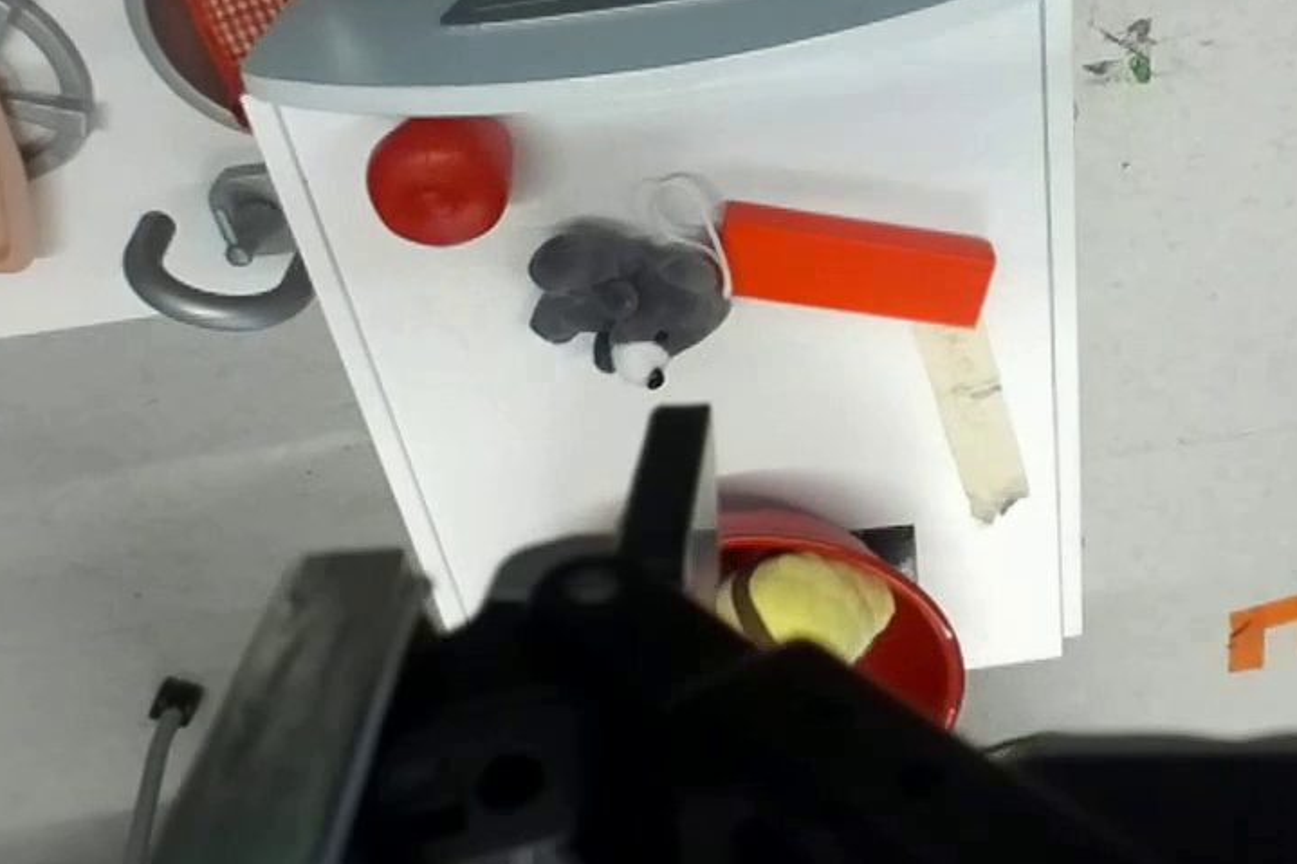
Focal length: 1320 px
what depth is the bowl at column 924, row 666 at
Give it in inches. 19.5 in.
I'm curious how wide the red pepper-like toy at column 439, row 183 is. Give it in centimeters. 4.0 cm.
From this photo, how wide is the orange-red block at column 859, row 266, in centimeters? 3.1 cm.
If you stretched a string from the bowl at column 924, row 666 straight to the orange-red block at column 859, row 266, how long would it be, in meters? 0.162 m.
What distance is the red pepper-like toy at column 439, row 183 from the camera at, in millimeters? 376 mm.
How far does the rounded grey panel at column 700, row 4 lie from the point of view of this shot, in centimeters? 39.5 cm.
